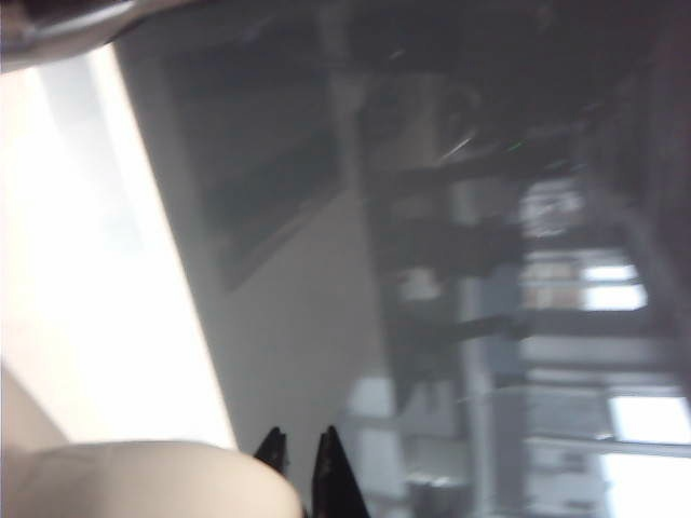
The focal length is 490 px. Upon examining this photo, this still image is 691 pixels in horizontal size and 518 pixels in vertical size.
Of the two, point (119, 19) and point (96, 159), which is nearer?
point (119, 19)

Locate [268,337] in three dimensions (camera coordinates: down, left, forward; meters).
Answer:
(0.062, 0.065, 0.384)

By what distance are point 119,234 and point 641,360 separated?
35.9 centimetres

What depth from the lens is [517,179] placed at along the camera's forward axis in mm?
279

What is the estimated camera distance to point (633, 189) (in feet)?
0.873

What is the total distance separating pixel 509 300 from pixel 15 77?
0.338 m

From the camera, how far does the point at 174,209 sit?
35.3cm

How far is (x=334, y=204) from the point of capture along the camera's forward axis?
31.8 cm

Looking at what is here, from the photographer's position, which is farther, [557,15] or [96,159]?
[96,159]

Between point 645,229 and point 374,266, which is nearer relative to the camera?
point 645,229

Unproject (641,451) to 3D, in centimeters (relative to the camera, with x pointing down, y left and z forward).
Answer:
(13.6, -20.2, 34.4)

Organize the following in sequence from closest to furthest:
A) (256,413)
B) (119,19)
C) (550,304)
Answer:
(119,19)
(550,304)
(256,413)

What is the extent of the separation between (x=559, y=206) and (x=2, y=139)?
329mm

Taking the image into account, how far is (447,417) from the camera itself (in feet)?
1.231

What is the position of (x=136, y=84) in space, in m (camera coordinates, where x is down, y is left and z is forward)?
(-0.111, 0.138, 0.317)

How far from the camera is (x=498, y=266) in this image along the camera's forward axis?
0.308m

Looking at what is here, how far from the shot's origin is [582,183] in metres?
0.271

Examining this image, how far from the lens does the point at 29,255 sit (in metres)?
0.309

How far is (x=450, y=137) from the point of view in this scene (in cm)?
27.8

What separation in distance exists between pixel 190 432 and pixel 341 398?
0.133 m

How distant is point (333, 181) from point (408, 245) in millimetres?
64

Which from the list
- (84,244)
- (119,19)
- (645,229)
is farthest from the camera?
(84,244)

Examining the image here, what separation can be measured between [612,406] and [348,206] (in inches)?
8.79
